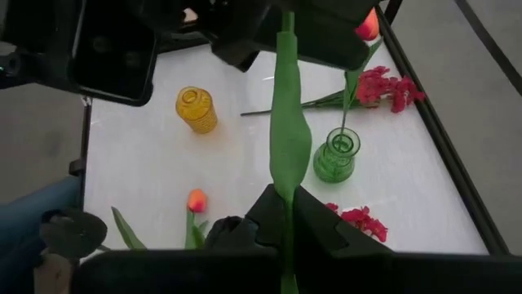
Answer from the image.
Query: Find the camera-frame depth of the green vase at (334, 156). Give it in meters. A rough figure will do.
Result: 0.41 meters
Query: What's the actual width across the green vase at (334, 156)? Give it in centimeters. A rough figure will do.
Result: 6 centimeters
